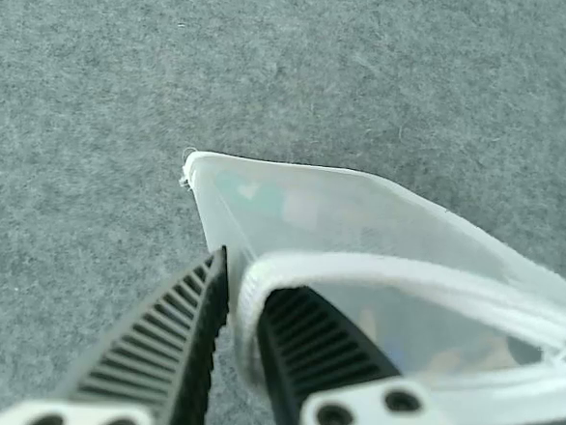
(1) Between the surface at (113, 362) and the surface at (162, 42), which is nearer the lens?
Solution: the surface at (113, 362)
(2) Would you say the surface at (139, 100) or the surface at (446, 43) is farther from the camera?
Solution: the surface at (446, 43)
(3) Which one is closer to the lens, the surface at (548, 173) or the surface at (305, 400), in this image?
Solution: the surface at (305, 400)
